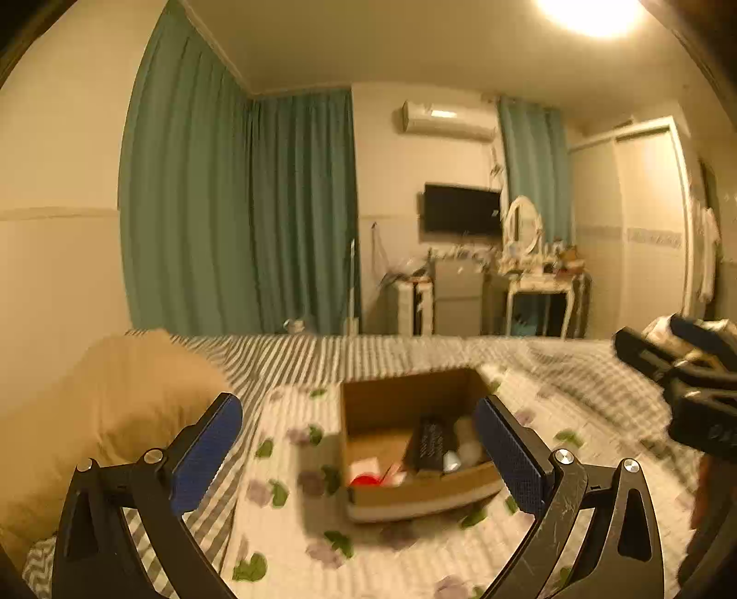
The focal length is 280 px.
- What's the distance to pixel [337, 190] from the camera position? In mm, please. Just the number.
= 2291
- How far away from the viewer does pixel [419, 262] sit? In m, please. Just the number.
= 2.123
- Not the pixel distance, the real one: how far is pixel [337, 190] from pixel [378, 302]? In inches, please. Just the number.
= 41.3
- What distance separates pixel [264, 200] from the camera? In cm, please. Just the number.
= 227.2
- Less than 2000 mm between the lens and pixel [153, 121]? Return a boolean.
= True
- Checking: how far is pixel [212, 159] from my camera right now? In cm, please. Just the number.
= 145.6
